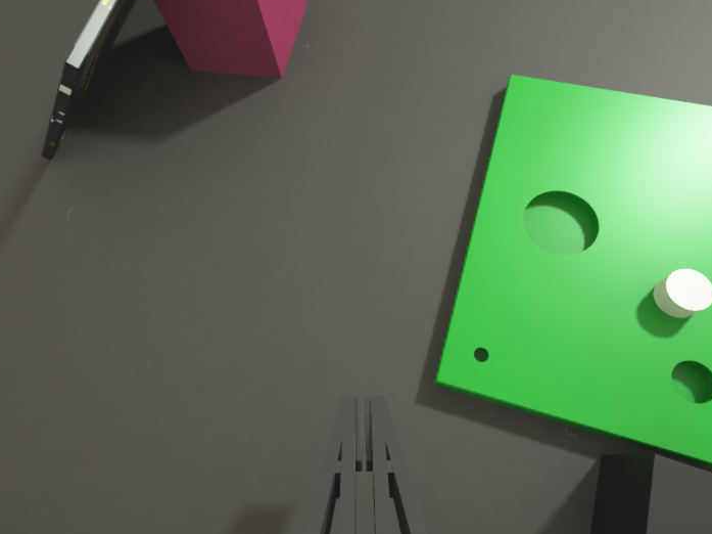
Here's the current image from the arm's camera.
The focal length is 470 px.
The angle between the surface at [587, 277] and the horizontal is 0 degrees.
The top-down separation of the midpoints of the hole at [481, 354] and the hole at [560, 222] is 6.0 centimetres.
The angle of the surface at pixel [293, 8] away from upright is 0 degrees.
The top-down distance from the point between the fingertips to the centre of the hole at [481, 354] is 4.3 centimetres.
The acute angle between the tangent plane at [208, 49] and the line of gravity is 0 degrees.
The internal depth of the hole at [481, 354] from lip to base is 0.6 centimetres.
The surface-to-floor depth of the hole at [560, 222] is 0.5 centimetres.
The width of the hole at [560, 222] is 2.7 centimetres.
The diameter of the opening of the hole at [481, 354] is 0.5 centimetres.
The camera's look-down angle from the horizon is 67 degrees.
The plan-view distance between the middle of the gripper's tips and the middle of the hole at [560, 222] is 10.0 centimetres.
